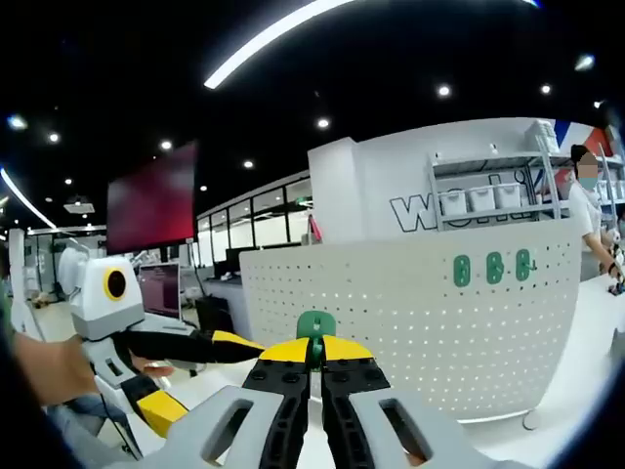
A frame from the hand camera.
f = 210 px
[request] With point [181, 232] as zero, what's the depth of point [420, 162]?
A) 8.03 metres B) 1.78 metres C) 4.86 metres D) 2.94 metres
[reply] B)
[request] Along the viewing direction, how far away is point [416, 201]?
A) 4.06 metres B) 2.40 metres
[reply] B)
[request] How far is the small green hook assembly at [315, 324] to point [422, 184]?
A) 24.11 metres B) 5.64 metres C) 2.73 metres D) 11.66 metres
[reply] C)
